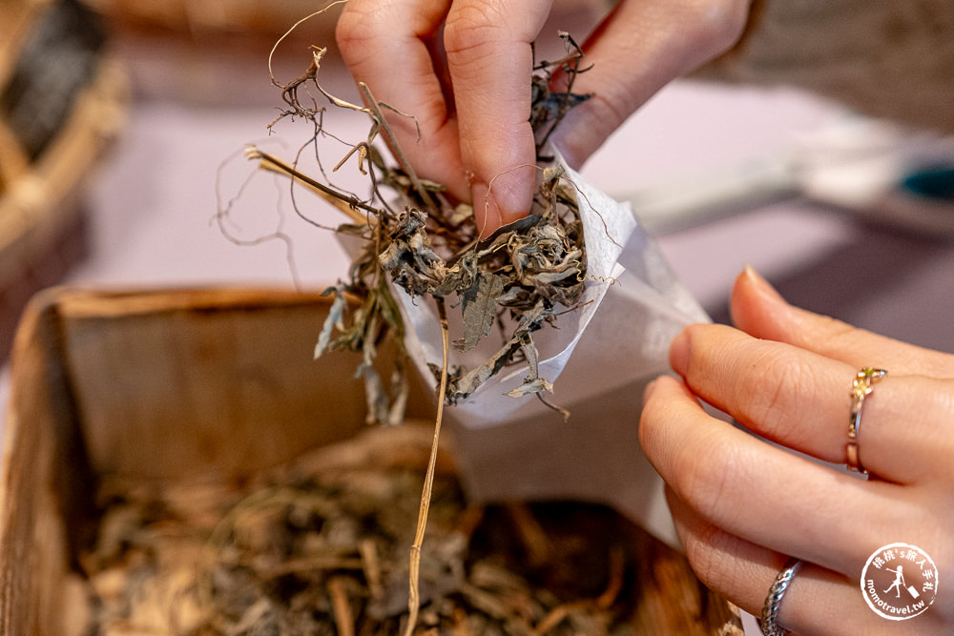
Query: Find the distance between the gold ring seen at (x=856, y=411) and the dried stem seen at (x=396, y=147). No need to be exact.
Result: 4 inches
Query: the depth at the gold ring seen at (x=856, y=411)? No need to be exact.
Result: 5 inches
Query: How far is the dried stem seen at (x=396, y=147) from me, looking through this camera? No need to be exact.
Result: 6 inches
